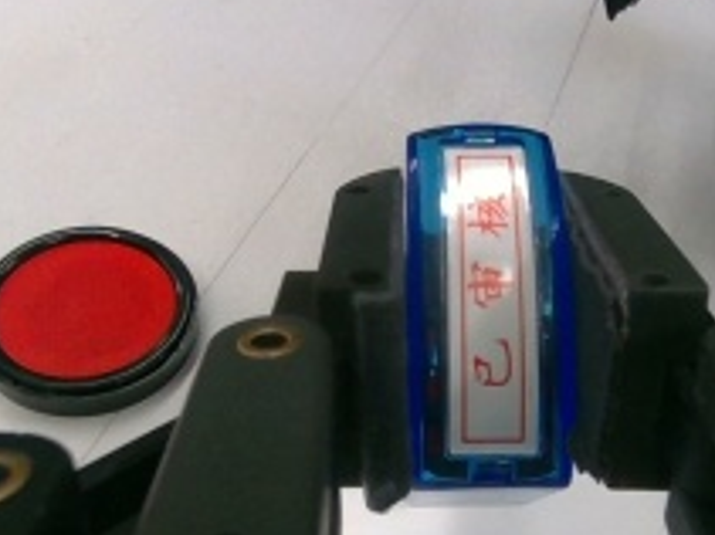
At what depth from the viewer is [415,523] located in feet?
0.728

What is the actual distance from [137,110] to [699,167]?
0.877 feet

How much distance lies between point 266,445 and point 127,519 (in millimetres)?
20

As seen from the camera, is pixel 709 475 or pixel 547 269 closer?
pixel 709 475

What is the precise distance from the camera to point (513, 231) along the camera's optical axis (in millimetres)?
102

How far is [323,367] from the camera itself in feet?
0.253

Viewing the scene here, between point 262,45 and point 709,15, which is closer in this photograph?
point 262,45

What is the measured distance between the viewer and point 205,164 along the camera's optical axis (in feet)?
1.023

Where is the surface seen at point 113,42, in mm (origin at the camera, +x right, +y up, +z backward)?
(-111, 103, -356)

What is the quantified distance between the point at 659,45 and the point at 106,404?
36.5 cm

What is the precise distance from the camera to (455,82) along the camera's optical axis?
374 millimetres

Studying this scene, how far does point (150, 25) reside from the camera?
369mm

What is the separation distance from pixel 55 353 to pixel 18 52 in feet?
0.563

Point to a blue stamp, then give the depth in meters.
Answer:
[489, 313], 0.099 meters

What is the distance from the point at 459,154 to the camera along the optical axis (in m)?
0.109

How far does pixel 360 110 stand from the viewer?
349mm

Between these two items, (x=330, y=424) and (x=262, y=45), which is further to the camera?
(x=262, y=45)

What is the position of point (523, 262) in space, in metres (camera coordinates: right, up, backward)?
(0.023, 0.001, -0.100)
